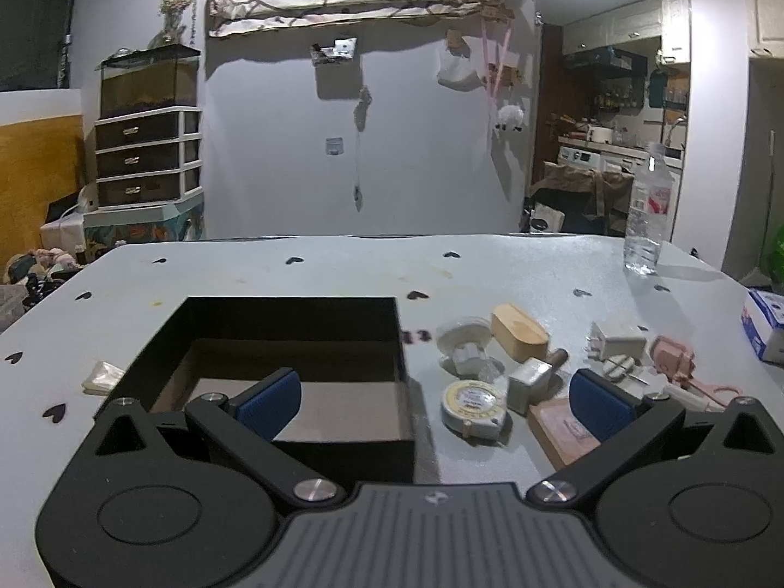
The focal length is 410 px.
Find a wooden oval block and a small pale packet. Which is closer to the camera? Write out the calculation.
Wooden oval block: pixel (519, 331), depth ≈ 40.1 cm
Small pale packet: pixel (104, 378), depth ≈ 28.8 cm
Comparison: 28.8 < 40.1
Closer to the camera: small pale packet
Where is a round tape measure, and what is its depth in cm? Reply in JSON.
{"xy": [472, 403], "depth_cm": 30.5}
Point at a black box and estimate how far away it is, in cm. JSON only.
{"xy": [294, 316], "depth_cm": 35.0}
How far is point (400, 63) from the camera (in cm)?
118.3
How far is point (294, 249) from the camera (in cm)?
66.7
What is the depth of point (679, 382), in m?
0.332
